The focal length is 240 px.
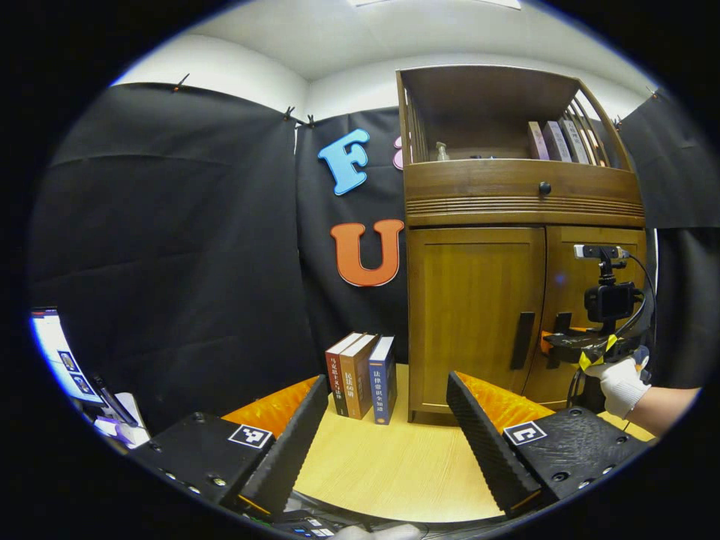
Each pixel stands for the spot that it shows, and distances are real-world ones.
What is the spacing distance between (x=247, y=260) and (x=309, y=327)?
0.452 metres

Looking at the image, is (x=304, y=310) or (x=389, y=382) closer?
(x=389, y=382)

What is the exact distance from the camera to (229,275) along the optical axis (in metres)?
0.800

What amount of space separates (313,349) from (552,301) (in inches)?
39.87

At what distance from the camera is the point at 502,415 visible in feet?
0.262

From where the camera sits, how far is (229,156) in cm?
76.1

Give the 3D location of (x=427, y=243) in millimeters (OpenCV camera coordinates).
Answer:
(131, -59, 450)

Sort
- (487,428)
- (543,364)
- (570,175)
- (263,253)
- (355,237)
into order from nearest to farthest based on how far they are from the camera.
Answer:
(487,428)
(570,175)
(543,364)
(263,253)
(355,237)

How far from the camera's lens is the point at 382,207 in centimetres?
98.5

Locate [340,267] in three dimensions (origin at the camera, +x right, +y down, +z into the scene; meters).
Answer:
(-0.089, -0.013, 1.065)

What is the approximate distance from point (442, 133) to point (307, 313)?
107.0cm

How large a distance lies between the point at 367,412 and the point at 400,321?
1.583 ft

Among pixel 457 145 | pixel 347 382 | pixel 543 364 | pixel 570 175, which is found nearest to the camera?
pixel 570 175

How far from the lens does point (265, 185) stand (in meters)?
0.912

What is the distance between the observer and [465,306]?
43.8cm

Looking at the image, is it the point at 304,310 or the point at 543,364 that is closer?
the point at 543,364

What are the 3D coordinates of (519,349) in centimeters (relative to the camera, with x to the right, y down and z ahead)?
(31.1, 18.1, 37.5)

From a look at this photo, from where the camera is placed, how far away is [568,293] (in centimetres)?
33.9

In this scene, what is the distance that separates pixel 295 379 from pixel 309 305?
1.350 feet

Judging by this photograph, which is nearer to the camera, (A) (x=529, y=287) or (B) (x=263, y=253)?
(A) (x=529, y=287)

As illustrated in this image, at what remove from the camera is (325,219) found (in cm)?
106.7

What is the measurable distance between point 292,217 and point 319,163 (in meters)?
0.341

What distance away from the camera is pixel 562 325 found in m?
0.341
